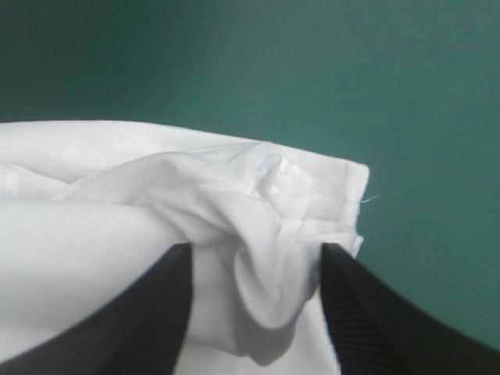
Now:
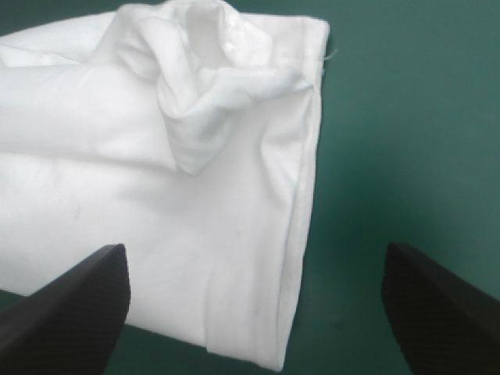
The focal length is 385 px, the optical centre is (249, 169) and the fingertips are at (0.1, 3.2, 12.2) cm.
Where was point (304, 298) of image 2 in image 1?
out of view
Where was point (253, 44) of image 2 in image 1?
[297, 187]
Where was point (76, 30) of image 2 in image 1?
[54, 137]
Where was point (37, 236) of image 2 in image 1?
out of view
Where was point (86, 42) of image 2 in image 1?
[71, 156]
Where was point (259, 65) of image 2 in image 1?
[303, 208]
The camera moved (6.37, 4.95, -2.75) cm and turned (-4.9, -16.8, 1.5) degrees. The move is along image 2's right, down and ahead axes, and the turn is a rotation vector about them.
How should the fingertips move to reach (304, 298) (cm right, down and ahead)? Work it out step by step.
Match in image 1: out of view, so can't triangulate
Depth ≈ 18.7 cm
Right of the camera = (x − centre x) × depth ÷ focal length = (304 − 249) × 18.7 ÷ 385 = 2.7 cm
Down from the camera = (y − centre y) × depth ÷ focal length = (298 − 169) × 18.7 ÷ 385 = 6.3 cm
Offset = (right, down, depth) − fingertips = (2.7, 6.3, 18.7) − (0.1, 3.2, 12.2) = (2.6, 3.1, 6.5) cm
If I closed now, would that point be between the fingertips? no
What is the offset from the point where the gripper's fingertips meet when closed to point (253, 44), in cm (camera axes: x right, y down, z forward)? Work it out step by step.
Match in image 1: (297, 187)
Lens distortion: small
Without the rotation = (297, 187) rotated by (4.9, 16.8, -1.5) degrees = (420, 151)
Shift in x = 420 − 253 = 167 px
Pixels from centre = 420 − 249 = 171 px
Depth = (focal length × move right − pixels from centre × move ahead) ÷ shift = (385 × 6.37 − 171 × (-2.75)) ÷ 167 = (2452.45 − (-470.25)) ÷ 167 = 2922.7 ÷ 167 = 17.5 cm
Right of the camera = (x − centre x) × depth ÷ focal length = (253 − 249) × 17.5 ÷ 385 = 0.2 cm
Down from the camera = (y − centre y) × depth ÷ focal length = (44 − 169) × 17.5 ÷ 385 = -5.7 cm
Offset = (right, down, depth) − fingertips = (0.2, -5.7, 17.5) − (0.1, 3.2, 12.2) = (0.1, -8.9, 5.3) cm
If I closed now, would that point be between the fingertips? no
